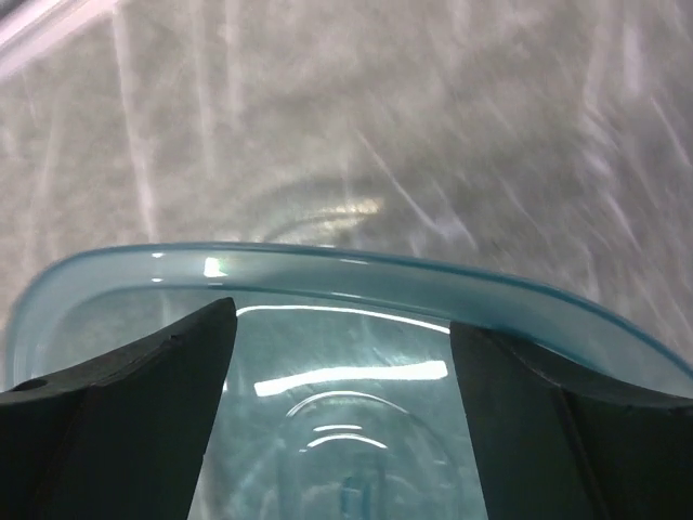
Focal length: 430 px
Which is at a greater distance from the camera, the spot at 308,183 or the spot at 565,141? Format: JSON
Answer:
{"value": "spot at 308,183"}
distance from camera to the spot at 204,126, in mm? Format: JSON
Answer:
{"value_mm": 198}
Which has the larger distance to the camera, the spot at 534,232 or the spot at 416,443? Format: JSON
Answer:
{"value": "spot at 416,443"}
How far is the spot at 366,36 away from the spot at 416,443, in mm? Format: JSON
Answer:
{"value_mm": 181}
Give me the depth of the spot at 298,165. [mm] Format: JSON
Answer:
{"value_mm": 188}
